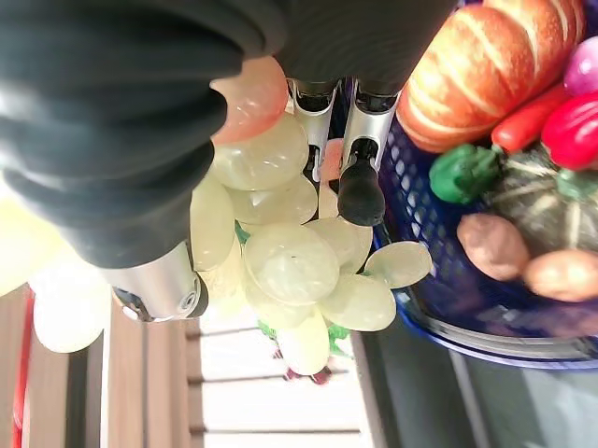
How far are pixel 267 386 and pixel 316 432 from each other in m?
0.099

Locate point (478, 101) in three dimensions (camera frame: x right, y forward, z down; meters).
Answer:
(0.233, 0.360, -0.168)

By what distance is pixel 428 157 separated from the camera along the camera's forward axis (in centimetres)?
48.4

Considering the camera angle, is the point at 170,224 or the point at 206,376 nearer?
the point at 170,224

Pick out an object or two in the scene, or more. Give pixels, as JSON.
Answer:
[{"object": "dark green striped squash", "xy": [539, 205]}, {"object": "small green pepper", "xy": [464, 171]}, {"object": "ribbed orange pumpkin", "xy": [488, 67]}, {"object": "red pepper", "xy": [572, 131]}]

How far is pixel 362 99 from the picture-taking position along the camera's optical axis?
109mm

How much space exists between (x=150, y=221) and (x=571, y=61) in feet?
1.586

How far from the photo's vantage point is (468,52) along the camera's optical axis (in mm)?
341

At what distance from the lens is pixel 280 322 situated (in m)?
0.109

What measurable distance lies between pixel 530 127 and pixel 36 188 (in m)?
0.488

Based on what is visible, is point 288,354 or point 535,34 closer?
point 288,354

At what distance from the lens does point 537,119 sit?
365 mm

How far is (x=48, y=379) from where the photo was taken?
1.359 feet

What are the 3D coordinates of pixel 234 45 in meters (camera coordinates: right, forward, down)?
(-0.009, 0.052, -0.034)

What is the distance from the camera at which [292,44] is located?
79mm

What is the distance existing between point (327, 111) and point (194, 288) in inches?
3.44

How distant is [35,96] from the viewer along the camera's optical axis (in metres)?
0.039

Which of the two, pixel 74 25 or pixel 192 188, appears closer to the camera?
pixel 74 25
